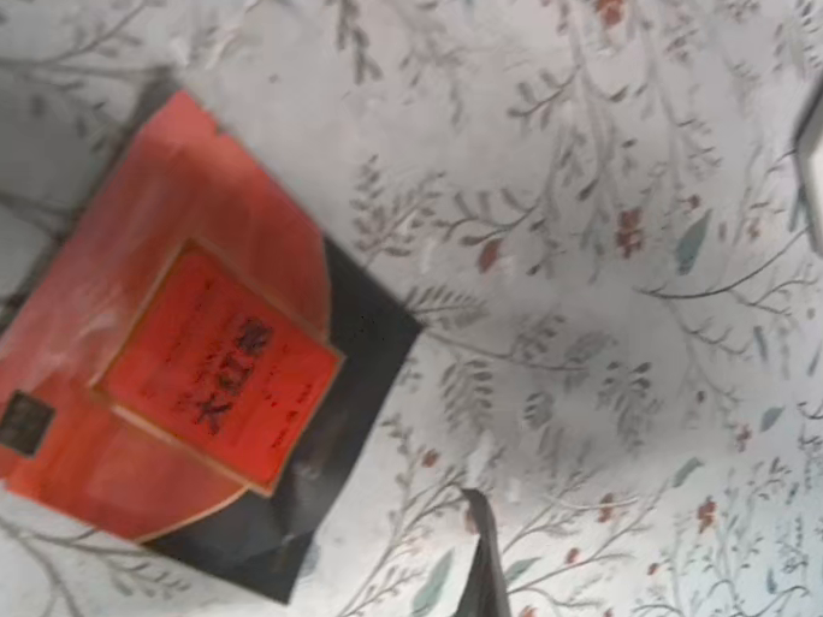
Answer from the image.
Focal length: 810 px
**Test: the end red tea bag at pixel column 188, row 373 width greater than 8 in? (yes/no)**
no

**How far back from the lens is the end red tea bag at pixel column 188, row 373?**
around 6.9 in

